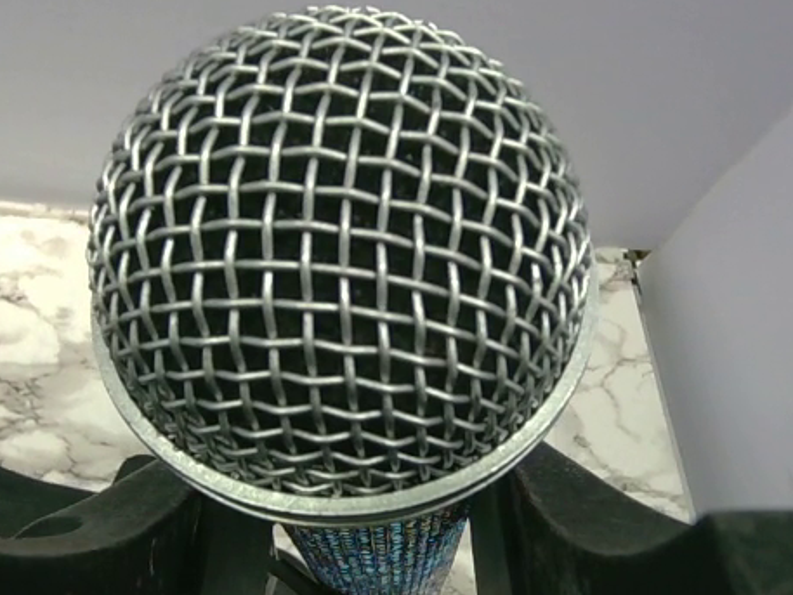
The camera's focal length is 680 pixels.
> To pick up the microphone, how wide is it across? (in inches) No need to be exact. Tell me briefly.
The physical width of the microphone comes out to 2 inches.
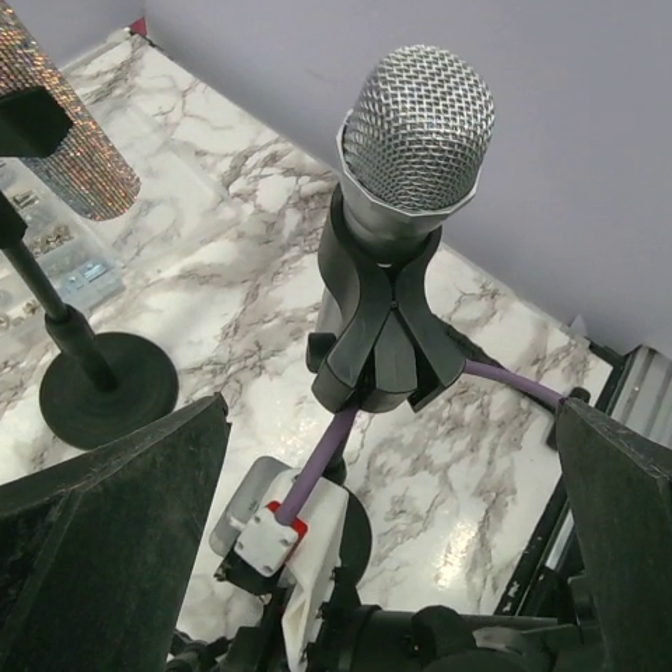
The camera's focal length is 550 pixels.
> To pick up the silver-headed mic @ <415, 136>, how wide is it across? (in inches) No need to be exact. Tell me briefly.
The physical width of the silver-headed mic @ <415, 136> comes out to 2 inches.
